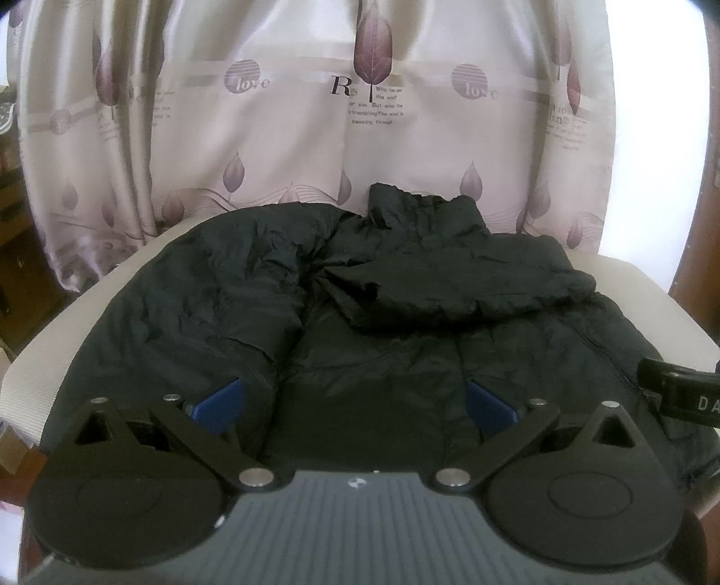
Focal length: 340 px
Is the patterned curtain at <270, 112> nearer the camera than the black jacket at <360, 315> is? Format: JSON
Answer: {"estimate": false}
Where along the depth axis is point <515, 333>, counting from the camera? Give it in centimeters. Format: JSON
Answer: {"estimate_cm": 35.3}
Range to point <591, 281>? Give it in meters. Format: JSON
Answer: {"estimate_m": 0.422}
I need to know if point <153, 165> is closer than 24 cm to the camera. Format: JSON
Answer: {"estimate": false}
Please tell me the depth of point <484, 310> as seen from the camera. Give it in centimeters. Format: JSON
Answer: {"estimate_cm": 34.5}
